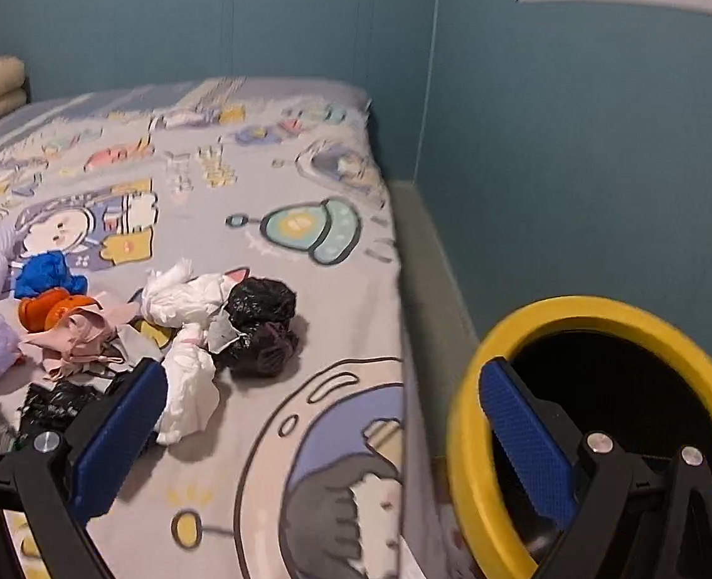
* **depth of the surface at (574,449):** 3 in.
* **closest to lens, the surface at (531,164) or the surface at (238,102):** The surface at (531,164).
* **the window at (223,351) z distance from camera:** Not in view.
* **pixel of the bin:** (628,386)
